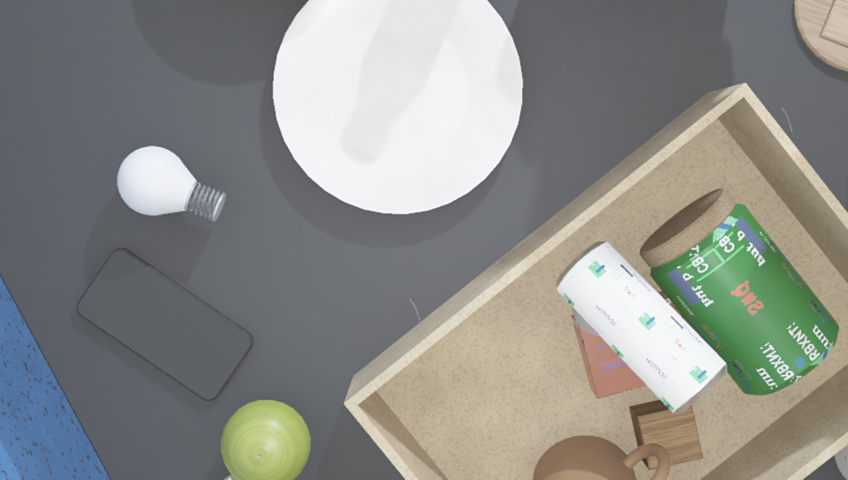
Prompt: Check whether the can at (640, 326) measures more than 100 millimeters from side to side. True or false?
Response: False

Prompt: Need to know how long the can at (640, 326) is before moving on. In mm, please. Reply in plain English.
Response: Measured end to end, the can at (640, 326) is approximately 133 millimeters.

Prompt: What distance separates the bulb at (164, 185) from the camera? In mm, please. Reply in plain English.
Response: Along the camera's viewing axis, the bulb at (164, 185) is 962 millimeters out.

